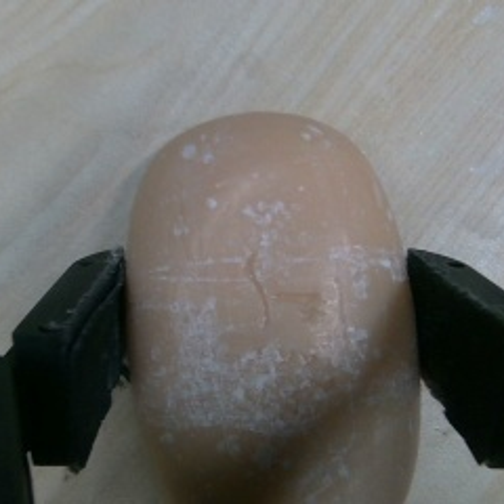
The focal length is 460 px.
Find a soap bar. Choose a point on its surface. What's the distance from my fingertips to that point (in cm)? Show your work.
Where the fingertips would meet: pixel (263, 282), depth ≈ 11.4 cm
Soap bar: pixel (271, 339), depth ≈ 7.3 cm
Forward = object depth - fingertip depth = 7.3 - 11.4 = -4.1 cm
Right of the fingertips ≈ -0.2 cm
Down from the fingertips ≈ 0.6 cm
Straight-line distance = √(forward² + right² + down²) = √((-4.1)² + (-0.2)² + 0.6²) = 4.1 cm
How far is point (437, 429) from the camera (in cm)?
10.8
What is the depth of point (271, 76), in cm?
11.7
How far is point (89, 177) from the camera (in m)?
0.114
